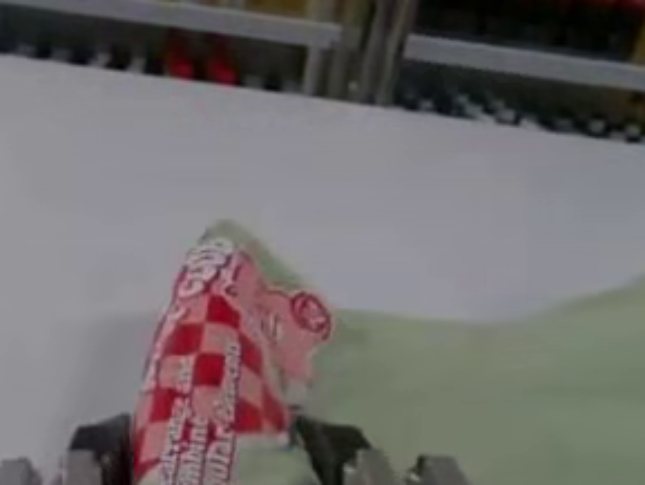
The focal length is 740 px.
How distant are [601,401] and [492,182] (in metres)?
0.228

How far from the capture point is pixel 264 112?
544 mm

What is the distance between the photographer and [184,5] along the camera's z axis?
1201 mm

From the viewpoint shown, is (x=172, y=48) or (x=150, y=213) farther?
(x=172, y=48)

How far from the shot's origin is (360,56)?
1.223 meters

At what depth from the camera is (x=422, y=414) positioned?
280 mm

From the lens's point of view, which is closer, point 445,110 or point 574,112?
point 445,110

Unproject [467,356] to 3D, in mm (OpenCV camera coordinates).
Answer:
(58, 47, 320)

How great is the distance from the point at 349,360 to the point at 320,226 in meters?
0.118

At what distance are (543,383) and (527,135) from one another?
1.155 ft

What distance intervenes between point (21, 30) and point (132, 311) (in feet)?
4.246

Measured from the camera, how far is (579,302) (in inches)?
15.11

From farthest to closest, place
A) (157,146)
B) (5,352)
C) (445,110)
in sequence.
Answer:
(445,110) > (157,146) > (5,352)

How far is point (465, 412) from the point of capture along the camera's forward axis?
0.287 meters

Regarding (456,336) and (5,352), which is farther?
(456,336)

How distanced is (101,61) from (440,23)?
1.982ft

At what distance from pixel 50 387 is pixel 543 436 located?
0.178 metres

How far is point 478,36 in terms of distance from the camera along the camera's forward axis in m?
1.359

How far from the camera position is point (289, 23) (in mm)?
1244

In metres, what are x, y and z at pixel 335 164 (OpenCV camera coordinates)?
(0.006, -0.050, 0.487)

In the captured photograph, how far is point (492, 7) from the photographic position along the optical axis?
4.414ft

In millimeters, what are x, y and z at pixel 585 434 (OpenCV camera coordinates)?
(94, 70, 291)

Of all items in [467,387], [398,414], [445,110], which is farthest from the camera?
[445,110]
